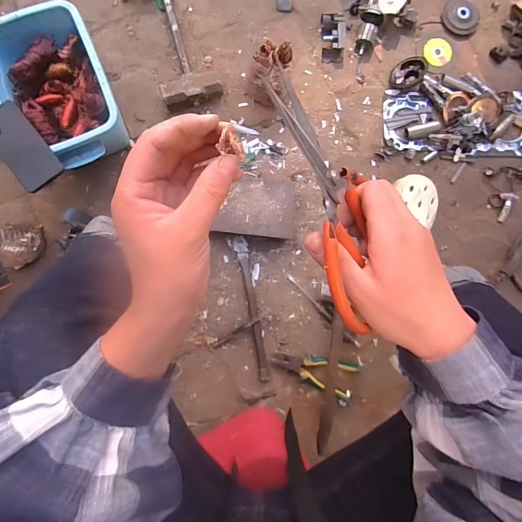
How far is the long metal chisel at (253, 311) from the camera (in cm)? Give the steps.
Edge pixels: (236, 236), (268, 381)
True size across the view ≈ 32.4 cm
Apparent size = √((268 - 236)² + (381 - 236)²) = 148 px
Focal length ≈ 350 px
Depth = focal length × true size / apparent size = 350 × 32.4 / 148 = 76.6 cm
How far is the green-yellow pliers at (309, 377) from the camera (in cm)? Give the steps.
Edge pixels: (276, 352), (356, 373)
True size across the view ≈ 18.0 cm
Apparent size = √((356 - 276)² + (373 - 352)²) = 83 px
Depth = focal length × true size / apparent size = 350 × 18.0 / 83 = 75.9 cm
